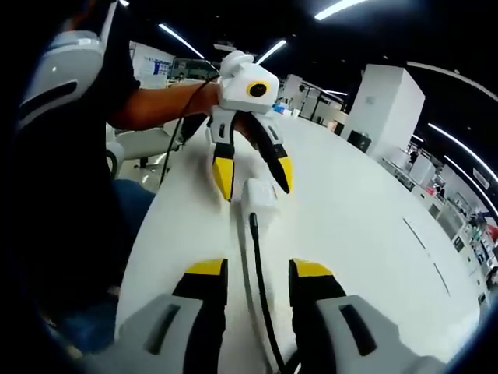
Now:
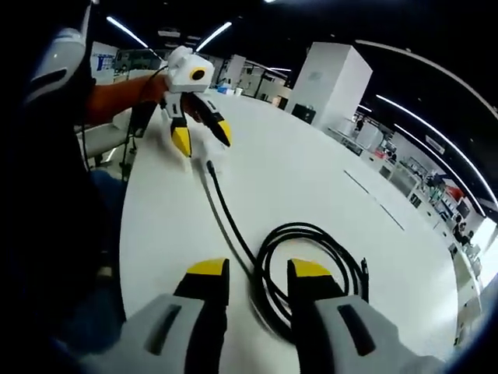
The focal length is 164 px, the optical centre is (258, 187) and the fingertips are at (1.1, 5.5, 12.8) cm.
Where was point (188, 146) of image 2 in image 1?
[229, 186]
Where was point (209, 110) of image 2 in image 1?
[270, 139]
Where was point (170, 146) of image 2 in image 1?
[210, 177]
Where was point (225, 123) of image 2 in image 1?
[287, 161]
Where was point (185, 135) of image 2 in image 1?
[227, 170]
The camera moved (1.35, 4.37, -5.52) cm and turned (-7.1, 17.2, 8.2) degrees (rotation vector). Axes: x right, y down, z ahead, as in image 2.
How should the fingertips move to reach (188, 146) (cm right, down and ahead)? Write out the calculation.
Match in image 1: (229, 186)
Lens distortion: too large to triangulate
Depth ≈ 23.2 cm
Right of the camera ≈ -10.8 cm
Down from the camera ≈ -6.4 cm
Offset = (right, down, depth) - fingertips = (-10.8, -6.4, 23.2) - (1.1, 5.5, 12.8) = (-11.9, -11.9, 10.4) cm
Between the fingers? no
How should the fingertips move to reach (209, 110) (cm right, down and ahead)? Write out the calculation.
Match in image 1: (270, 139)
Lens distortion: too large to triangulate
Depth ≈ 27.5 cm
Right of the camera ≈ -9.2 cm
Down from the camera ≈ -14.6 cm
Offset = (right, down, depth) - fingertips = (-9.2, -14.6, 27.5) - (1.1, 5.5, 12.8) = (-10.3, -20.1, 14.7) cm
Between the fingers? no
